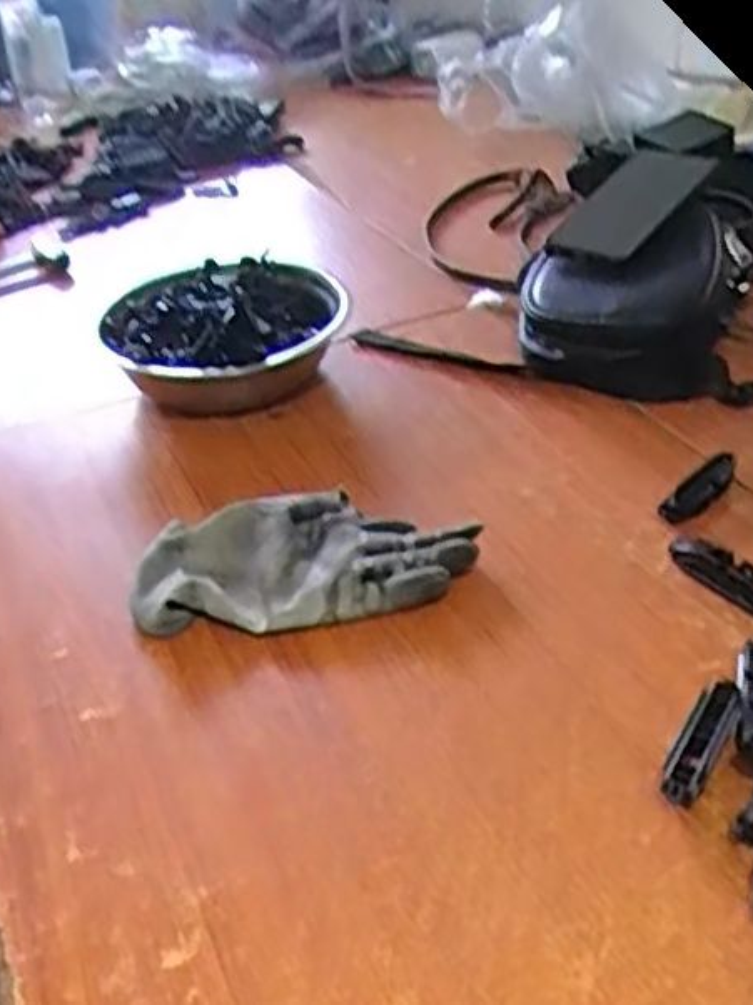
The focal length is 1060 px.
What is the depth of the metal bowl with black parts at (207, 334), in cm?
86.3
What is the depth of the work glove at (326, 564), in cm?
65.3
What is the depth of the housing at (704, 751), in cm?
51.3
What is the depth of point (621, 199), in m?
0.86
